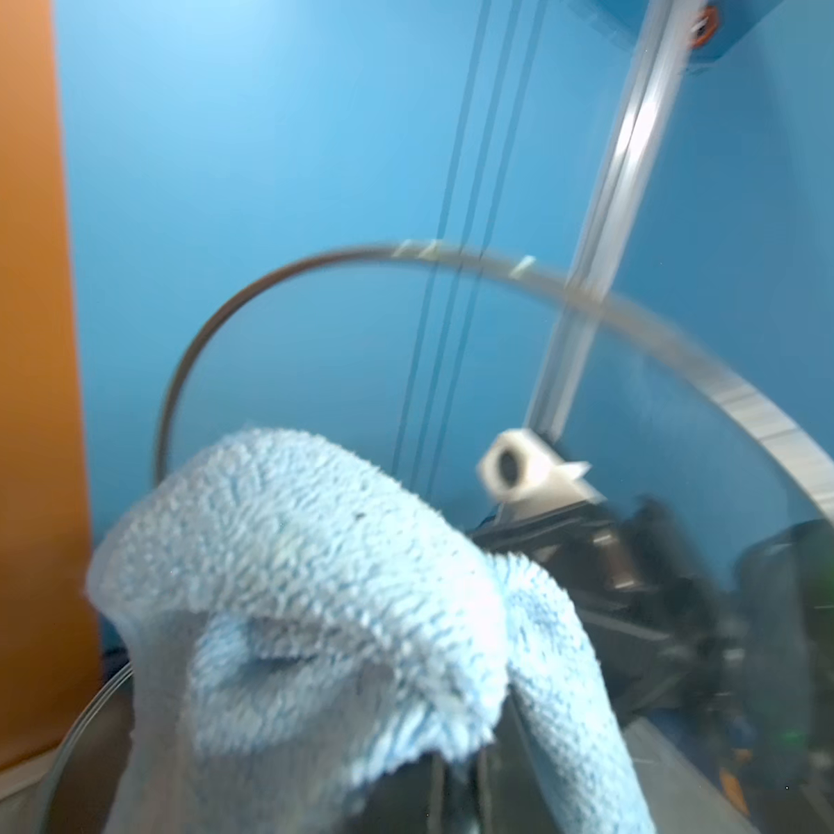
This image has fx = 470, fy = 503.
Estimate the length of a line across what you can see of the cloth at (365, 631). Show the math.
Actual span: about 8.1 cm
Opposite edges: (119, 631), (584, 631)
Span in the image = 584 - 119 = 465 px
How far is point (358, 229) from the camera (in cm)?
45.5
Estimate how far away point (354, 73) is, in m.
0.40
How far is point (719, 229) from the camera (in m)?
0.57
